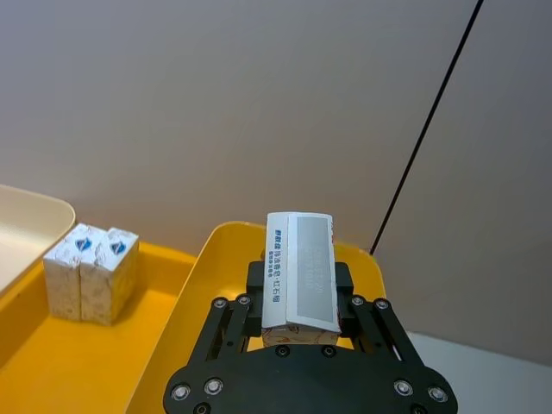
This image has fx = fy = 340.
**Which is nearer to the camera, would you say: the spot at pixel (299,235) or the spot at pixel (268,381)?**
The spot at pixel (268,381).

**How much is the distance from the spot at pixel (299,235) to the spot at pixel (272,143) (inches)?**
8.4in.

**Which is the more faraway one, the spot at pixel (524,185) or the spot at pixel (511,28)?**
The spot at pixel (524,185).

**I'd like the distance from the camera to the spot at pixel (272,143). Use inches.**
14.2in.

